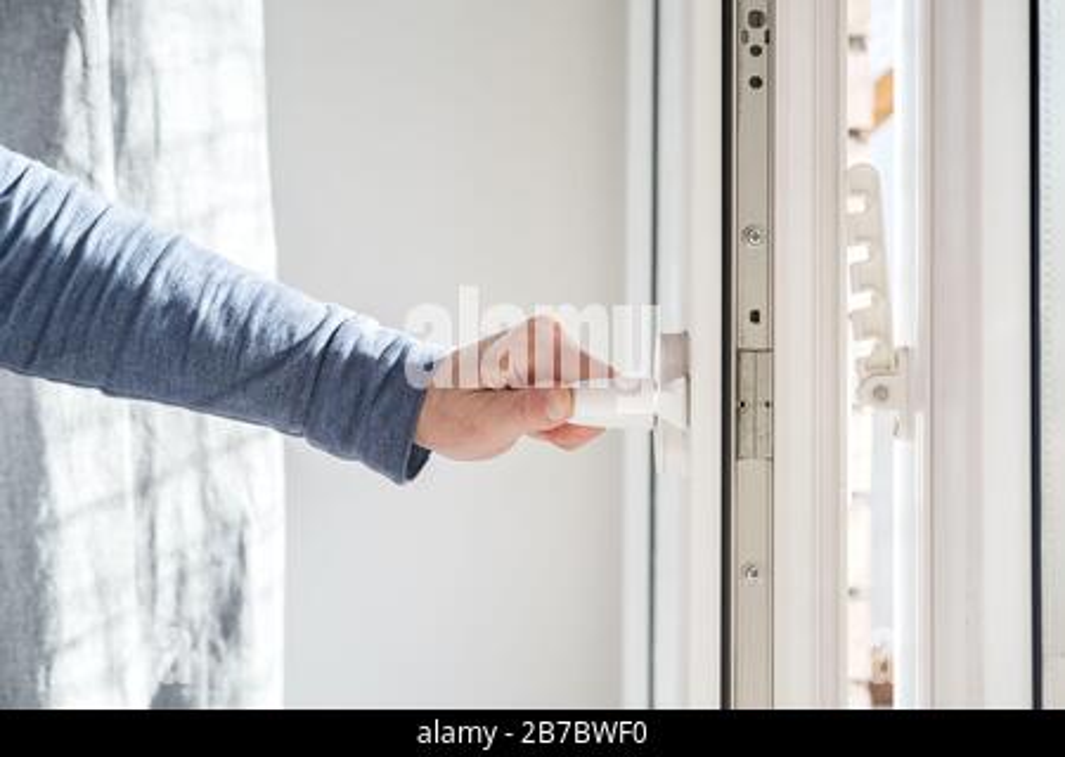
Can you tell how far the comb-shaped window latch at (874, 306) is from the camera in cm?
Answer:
95.0
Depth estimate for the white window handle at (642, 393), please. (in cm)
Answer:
89.6
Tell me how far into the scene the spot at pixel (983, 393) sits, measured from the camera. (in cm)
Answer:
92.7
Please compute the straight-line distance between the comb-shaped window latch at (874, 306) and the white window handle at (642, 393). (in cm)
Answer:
15.7
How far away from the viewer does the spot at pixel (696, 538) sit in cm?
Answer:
91.0
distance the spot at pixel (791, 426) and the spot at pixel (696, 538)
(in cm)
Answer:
8.2
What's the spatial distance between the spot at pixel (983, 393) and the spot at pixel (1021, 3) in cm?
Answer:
22.2
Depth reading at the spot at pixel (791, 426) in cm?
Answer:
89.5
